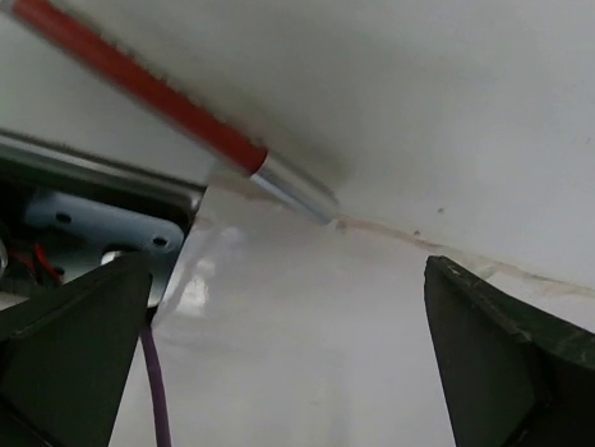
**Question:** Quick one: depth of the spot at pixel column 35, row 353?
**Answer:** 3.5 inches.

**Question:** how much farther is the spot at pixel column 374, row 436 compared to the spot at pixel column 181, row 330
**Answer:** 5.0 inches.

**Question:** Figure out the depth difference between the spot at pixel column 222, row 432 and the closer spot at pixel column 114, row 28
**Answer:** 9.5 inches.

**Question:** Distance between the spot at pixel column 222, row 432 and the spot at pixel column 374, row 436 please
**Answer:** 4.8 inches.

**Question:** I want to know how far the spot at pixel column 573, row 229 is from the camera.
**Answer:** 8.8 inches.

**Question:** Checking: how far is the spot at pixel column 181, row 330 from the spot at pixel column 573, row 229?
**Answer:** 8.1 inches.

